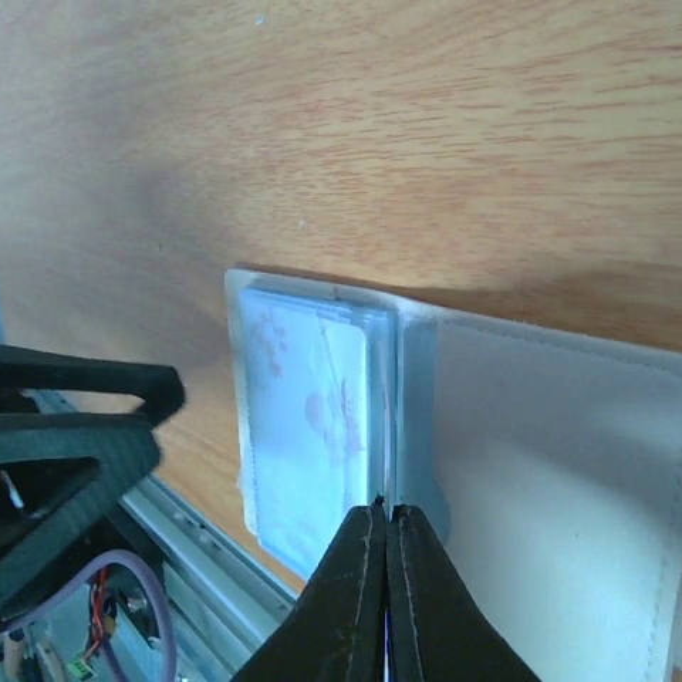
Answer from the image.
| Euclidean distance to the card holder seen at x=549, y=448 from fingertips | 39 mm. |
